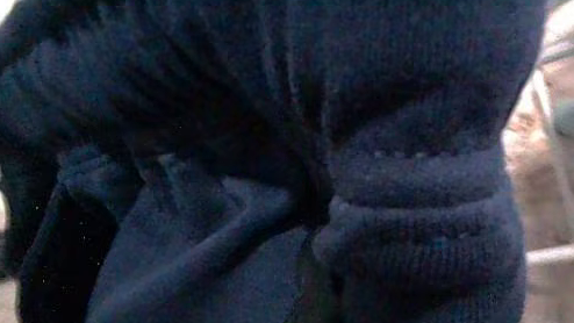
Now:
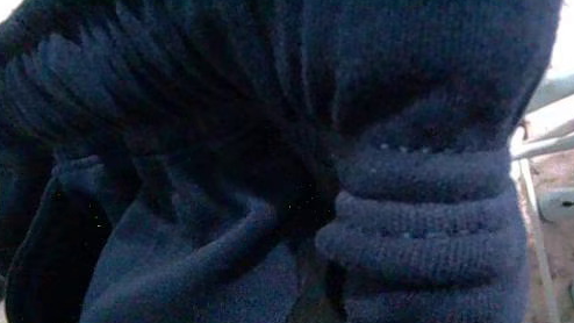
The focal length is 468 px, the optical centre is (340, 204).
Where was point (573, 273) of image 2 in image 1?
out of view
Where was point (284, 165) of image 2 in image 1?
moved
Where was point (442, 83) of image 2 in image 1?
on the gripper
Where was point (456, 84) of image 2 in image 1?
on the gripper
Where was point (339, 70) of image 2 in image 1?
on the gripper
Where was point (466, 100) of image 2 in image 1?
on the gripper
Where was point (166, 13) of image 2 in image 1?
on the gripper
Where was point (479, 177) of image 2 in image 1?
on the gripper
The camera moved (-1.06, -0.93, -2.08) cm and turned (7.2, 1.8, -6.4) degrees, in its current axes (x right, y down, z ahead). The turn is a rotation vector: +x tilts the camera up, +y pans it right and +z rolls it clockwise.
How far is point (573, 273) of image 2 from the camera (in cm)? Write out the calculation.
In image 1: out of view, so can't triangulate
Depth ~ 109.8 cm
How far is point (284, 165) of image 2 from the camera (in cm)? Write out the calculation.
In image 1: it moved, so can't triangulate
Depth ~ 10.3 cm
